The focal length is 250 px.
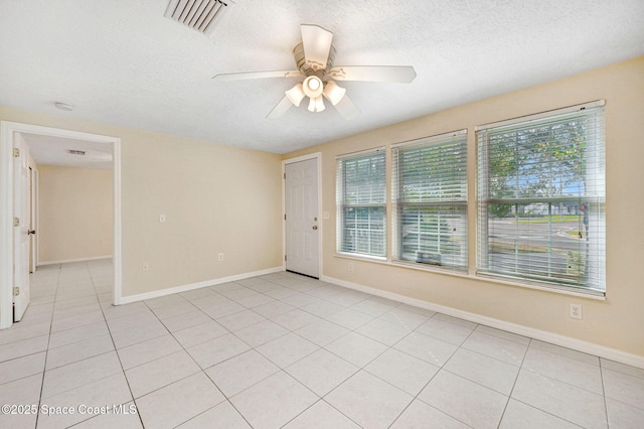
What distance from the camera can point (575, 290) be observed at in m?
2.15

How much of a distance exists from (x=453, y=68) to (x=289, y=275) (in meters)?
3.84

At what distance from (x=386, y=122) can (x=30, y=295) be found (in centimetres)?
550

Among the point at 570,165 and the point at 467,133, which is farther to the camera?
the point at 467,133

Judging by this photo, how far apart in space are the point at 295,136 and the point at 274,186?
4.61 ft

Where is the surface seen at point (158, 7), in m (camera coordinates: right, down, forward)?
(-0.90, -1.14, 1.40)

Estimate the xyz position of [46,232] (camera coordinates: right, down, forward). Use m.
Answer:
(-6.20, 0.40, 5.73)

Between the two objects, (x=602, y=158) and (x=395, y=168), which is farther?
(x=395, y=168)

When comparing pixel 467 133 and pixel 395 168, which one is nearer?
pixel 467 133

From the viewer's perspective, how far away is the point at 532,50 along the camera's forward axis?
181 centimetres

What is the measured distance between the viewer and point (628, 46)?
5.82 ft

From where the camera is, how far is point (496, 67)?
2.02 metres

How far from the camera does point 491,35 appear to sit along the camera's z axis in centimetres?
165

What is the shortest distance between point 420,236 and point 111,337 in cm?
342

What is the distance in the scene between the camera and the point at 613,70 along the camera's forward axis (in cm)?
200

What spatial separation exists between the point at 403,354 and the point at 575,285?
1592 millimetres

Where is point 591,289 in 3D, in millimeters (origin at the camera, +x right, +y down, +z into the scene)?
(2217, 618, 2094)

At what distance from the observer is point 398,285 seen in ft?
10.8

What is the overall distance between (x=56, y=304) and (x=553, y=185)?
5.72 meters

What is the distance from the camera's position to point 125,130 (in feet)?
10.9

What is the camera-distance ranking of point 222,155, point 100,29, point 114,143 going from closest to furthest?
1. point 100,29
2. point 114,143
3. point 222,155

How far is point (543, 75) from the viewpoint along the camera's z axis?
83.8 inches

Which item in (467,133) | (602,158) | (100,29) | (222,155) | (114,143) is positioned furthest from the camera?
(222,155)
